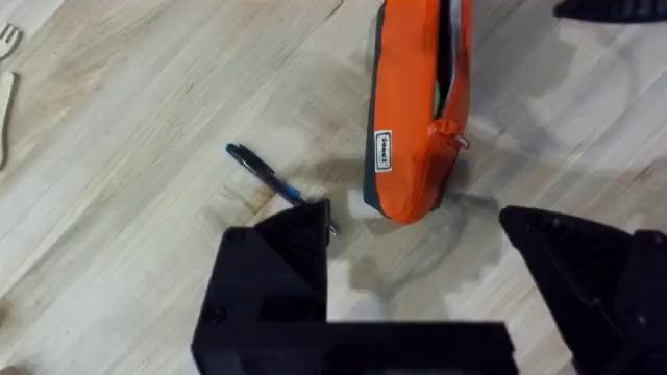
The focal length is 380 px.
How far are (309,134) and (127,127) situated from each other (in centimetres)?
19.7

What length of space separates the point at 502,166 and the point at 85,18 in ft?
1.554

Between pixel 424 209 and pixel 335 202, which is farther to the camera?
pixel 335 202

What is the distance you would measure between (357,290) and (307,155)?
0.482 ft

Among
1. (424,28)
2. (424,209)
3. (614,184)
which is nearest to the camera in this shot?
(424,28)

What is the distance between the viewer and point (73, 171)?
41.2 centimetres

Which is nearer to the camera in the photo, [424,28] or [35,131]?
[424,28]

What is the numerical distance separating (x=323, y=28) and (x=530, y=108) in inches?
8.95

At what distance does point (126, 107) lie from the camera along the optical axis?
410mm

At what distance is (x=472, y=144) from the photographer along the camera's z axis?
38.4 cm

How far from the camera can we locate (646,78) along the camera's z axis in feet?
1.231

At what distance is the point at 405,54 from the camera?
32.2 cm

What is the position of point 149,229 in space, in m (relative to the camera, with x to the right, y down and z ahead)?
(-0.192, 0.041, 0.403)

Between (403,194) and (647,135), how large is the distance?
0.261 metres

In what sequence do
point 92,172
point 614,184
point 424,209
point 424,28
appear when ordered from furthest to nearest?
point 92,172
point 614,184
point 424,209
point 424,28

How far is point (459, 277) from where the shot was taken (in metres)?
0.379

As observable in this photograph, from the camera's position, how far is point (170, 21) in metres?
0.411

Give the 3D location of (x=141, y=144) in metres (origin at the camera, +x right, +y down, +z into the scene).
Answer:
(-0.203, -0.051, 0.407)

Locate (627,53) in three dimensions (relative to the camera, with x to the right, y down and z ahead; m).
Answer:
(0.296, -0.137, 0.377)

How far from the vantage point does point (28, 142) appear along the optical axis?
41.6 cm

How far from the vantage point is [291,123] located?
1.303ft

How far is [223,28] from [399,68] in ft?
0.666

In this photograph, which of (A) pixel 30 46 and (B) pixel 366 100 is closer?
(B) pixel 366 100
